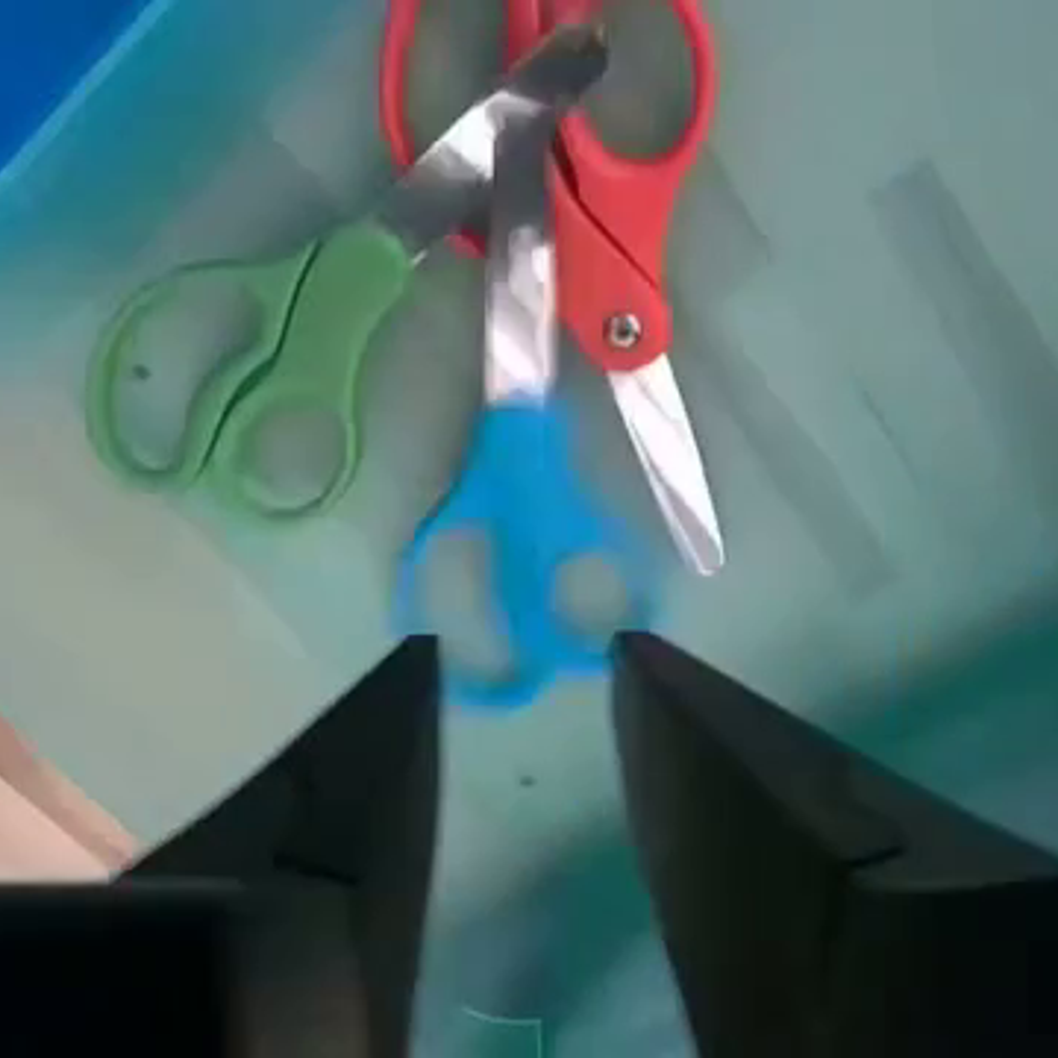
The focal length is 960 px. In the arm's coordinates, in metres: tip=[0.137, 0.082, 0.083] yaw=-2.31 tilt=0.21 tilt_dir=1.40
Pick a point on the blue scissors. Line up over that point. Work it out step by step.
Blue scissors: at (524, 501)
Where the gripper would land: (591, 410)
Offset right in the image ~ -0.013 m
Offset up in the image ~ -0.020 m
Image right, in the arm's axes = (cos(yaw), sin(yaw)) = (cos(-2.31), sin(-2.31)) = (-0.674, -0.739)
Image up, in the arm's axes = (-sin(yaw), cos(yaw)) = (0.739, -0.674)
Move = offset right * image right + offset up * image up = -0.013 * (-0.674, -0.739) + (-0.020) * (0.739, -0.674) = (-0.006, 0.023) m
New position = tip + move = (0.137, 0.082) + (-0.006, 0.023) = (0.131, 0.105) m
Length of the move = sqrt((-0.006)**2 + 0.023**2) = 0.024 m
Lined up before the move (within 0.02 m)? 0.024 >= 0.02, so no
